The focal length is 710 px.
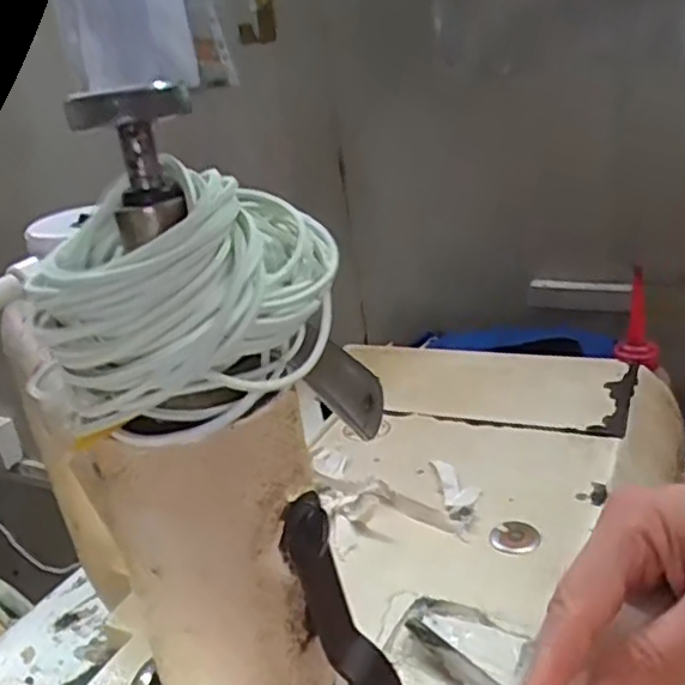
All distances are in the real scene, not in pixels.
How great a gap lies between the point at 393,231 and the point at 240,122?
0.693 feet

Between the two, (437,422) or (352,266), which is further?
(352,266)

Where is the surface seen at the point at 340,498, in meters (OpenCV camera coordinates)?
(-0.001, 0.086, 0.391)

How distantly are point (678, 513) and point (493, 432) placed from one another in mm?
199

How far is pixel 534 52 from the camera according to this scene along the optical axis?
26.52 inches

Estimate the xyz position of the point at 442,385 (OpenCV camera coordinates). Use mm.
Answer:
(72, 30, 512)

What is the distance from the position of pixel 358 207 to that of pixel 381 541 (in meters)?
0.493

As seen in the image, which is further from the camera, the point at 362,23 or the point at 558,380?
the point at 362,23

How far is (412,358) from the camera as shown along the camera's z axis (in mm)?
567

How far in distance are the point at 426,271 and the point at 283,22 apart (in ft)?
0.972

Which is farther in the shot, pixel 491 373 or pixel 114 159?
pixel 114 159

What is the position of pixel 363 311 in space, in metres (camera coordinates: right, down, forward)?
(0.025, -0.036, 0.840)

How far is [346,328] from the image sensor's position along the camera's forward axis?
33.77 inches

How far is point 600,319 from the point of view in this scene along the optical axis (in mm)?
693

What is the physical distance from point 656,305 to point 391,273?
27.5 centimetres

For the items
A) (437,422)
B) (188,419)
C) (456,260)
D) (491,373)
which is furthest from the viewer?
(456,260)

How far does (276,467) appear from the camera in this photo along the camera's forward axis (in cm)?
16.2

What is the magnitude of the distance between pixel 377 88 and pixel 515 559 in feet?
1.682

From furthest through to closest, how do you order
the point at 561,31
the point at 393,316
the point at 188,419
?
the point at 393,316, the point at 561,31, the point at 188,419

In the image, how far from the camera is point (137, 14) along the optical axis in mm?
762

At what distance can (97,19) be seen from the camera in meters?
0.807

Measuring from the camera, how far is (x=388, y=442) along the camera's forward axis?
448 millimetres

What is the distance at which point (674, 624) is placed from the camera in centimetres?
23.5
